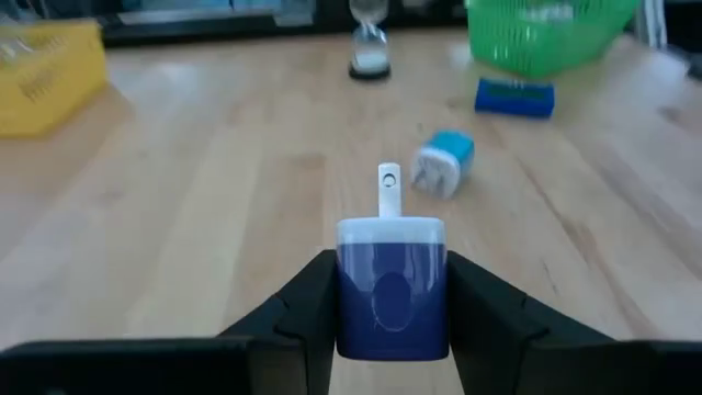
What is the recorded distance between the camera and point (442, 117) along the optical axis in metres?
0.304

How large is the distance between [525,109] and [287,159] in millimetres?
200

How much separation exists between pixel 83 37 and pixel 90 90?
51 millimetres

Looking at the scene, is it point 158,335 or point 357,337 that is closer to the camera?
point 357,337

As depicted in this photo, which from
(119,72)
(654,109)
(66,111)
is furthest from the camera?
(119,72)

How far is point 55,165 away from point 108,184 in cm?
6.3

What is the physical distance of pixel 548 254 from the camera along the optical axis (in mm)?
191

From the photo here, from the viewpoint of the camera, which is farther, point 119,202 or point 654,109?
point 654,109

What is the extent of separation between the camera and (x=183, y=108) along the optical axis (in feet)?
1.122

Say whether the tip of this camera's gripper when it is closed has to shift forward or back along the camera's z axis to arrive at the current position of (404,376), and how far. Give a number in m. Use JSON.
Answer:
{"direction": "forward", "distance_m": 0.038}

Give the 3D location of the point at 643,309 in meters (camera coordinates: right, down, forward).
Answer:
(0.135, 0.051, 0.164)

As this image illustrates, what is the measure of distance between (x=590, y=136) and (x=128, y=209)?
0.340 metres

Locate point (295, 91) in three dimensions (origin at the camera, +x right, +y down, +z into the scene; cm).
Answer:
(-5.9, -11.1, 35.8)

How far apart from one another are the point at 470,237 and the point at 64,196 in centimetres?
27.5

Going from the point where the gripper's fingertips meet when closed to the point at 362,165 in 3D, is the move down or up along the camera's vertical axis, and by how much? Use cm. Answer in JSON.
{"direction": "up", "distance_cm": 4.5}

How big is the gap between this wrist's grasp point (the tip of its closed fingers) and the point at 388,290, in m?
0.025

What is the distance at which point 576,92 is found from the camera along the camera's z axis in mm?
326

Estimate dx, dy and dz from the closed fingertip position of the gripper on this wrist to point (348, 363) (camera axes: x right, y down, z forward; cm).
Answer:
(-1.3, 5.1, 4.3)

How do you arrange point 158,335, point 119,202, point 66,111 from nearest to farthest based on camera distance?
point 158,335
point 119,202
point 66,111

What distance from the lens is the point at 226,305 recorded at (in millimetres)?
177

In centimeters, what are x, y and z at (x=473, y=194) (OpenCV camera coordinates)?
(7.7, -0.4, 23.0)

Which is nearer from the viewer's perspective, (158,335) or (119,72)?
(158,335)

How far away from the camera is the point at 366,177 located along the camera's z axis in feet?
0.814

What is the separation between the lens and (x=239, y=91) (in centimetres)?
36.4

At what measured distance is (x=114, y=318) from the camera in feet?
0.569

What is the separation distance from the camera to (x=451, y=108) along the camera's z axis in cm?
31.7

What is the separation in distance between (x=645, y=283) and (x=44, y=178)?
394 mm
